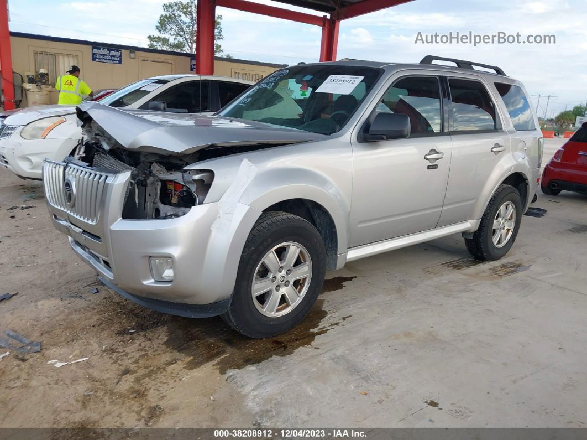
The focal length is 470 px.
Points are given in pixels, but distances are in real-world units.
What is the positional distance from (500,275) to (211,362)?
3061 mm

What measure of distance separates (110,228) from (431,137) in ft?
8.76

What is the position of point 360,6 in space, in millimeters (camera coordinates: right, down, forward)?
(2128, -6817, 14922)

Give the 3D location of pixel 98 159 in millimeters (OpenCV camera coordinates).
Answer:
(-1322, -409, 3170)

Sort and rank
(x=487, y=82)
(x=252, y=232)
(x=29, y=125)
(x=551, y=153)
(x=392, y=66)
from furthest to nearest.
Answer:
(x=551, y=153), (x=29, y=125), (x=487, y=82), (x=392, y=66), (x=252, y=232)

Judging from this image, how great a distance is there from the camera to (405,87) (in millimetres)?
3824

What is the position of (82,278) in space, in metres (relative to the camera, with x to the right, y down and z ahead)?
(-1.81, 0.50, 4.00)

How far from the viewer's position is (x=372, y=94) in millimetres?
3521

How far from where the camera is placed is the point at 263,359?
289 cm

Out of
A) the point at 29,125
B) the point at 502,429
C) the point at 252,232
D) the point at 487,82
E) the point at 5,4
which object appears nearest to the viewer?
the point at 502,429

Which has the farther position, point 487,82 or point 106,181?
point 487,82

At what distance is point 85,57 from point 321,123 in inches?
607

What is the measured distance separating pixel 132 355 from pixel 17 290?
4.94ft

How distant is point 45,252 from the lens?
458 centimetres

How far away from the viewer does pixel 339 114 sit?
3.56 meters

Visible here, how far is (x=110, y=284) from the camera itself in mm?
2914

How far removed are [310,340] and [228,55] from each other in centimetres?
4393

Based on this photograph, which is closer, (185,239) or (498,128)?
(185,239)

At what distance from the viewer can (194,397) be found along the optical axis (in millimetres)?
2500

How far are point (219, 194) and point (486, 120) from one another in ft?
10.1

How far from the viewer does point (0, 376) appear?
264 centimetres

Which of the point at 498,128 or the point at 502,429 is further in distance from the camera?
the point at 498,128

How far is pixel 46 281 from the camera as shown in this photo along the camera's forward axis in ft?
12.9
